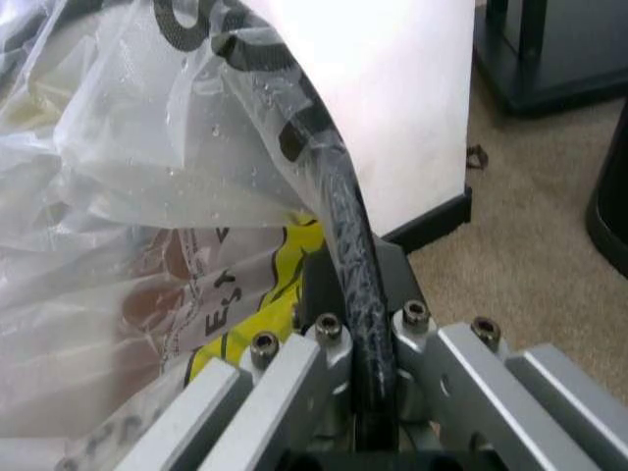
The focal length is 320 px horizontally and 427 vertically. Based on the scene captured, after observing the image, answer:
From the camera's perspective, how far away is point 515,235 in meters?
0.544

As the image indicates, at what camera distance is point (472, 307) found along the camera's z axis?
0.489m

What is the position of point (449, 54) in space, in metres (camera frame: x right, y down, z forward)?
(0.185, -0.184, 0.424)

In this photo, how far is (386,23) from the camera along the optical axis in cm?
38.2

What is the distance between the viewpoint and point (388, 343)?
0.090 m

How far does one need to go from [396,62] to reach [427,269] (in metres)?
0.267

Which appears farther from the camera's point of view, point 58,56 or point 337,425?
point 58,56

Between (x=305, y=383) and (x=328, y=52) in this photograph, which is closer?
(x=305, y=383)

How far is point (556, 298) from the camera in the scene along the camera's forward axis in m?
0.462

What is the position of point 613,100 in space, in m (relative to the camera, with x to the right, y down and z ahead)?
(0.627, -0.214, 0.656)

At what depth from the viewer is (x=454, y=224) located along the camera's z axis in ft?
1.875

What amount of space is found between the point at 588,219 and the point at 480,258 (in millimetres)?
159

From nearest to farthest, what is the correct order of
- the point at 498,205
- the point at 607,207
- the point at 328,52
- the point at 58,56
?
the point at 58,56 → the point at 328,52 → the point at 607,207 → the point at 498,205

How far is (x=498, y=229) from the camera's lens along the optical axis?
1.835 ft

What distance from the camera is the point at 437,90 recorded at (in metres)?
0.443

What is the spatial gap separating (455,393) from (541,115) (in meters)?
0.814

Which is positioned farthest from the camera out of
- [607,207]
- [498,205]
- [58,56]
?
[498,205]

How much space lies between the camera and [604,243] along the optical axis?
0.461 meters

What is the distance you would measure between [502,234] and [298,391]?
1.925 ft

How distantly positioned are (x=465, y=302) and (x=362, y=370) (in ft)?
1.542

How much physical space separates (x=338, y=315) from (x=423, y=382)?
0.091 feet

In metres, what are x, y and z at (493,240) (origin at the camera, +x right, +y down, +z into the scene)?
(0.314, 0.003, 0.548)

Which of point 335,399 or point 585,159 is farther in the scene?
point 585,159
